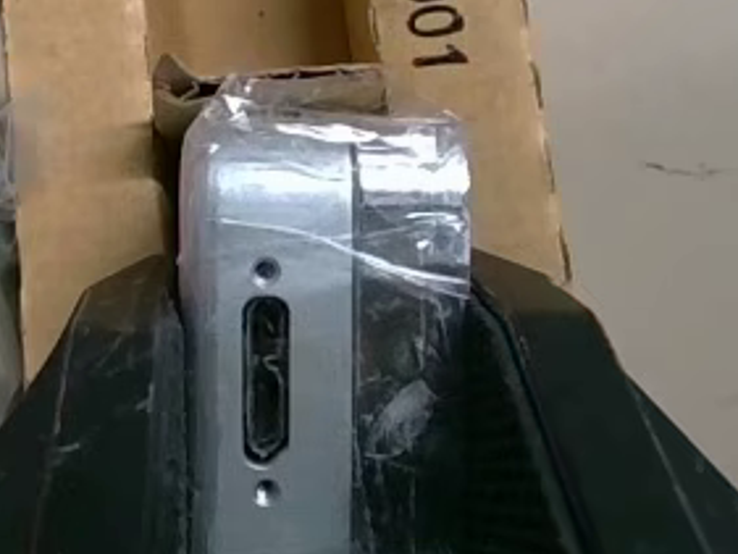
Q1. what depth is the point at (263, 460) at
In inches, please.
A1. 3 inches

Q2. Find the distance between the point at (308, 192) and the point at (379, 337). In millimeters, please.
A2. 13 millimeters

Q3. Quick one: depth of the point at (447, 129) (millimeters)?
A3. 89 millimeters

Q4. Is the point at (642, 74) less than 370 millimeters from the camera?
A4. yes

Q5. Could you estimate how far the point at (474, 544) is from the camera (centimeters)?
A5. 8 centimeters

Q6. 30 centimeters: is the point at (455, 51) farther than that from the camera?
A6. no

